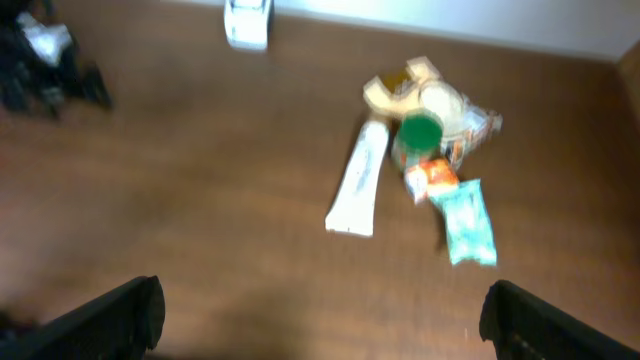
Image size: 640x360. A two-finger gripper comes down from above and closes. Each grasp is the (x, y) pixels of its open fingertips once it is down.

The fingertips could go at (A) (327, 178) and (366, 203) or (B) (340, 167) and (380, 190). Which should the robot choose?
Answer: B

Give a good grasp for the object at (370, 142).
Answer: [[339, 171], [382, 179]]

